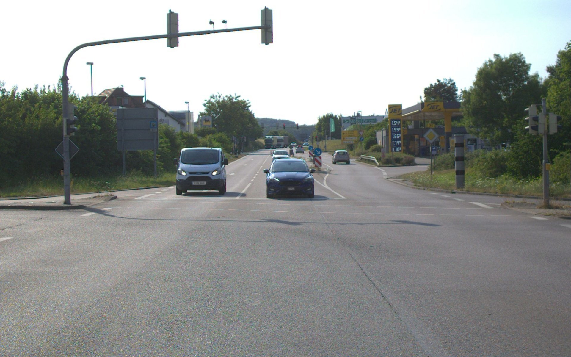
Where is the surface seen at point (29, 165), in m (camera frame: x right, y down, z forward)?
(-13.35, -0.49, 53.56)

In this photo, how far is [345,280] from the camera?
517 inches

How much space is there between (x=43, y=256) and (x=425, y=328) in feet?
28.3

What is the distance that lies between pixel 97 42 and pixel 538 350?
27745 millimetres

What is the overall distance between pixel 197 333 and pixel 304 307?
1866mm

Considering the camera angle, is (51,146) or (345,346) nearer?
(345,346)

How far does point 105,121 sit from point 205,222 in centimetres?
4003

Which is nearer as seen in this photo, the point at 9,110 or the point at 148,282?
the point at 148,282

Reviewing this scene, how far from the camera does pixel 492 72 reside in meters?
71.9

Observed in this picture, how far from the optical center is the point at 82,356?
792 cm

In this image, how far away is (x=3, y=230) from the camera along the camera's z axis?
22.0 meters

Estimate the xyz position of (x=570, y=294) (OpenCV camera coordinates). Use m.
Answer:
(3.34, 1.38, 11.89)

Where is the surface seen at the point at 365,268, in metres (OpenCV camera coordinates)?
(1.17, 1.33, 14.62)

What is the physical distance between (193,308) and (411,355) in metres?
3.16

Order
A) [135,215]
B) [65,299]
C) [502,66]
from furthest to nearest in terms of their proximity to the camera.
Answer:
[502,66] > [135,215] > [65,299]

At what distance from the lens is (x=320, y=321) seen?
32.0ft

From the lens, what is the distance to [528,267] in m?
14.8

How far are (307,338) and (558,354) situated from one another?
2.10 m

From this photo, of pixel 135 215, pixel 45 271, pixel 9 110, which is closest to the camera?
pixel 45 271

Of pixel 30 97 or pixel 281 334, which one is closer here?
pixel 281 334

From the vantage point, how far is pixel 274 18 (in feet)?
110

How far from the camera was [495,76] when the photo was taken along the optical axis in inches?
2822

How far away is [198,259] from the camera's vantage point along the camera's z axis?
15.7m
